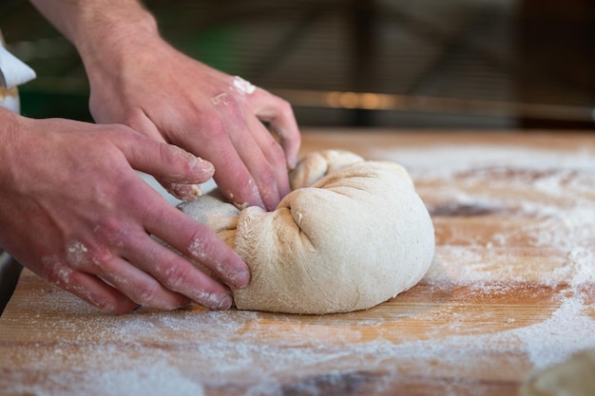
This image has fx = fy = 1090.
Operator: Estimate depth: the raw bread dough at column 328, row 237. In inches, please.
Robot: roughly 33.8 inches
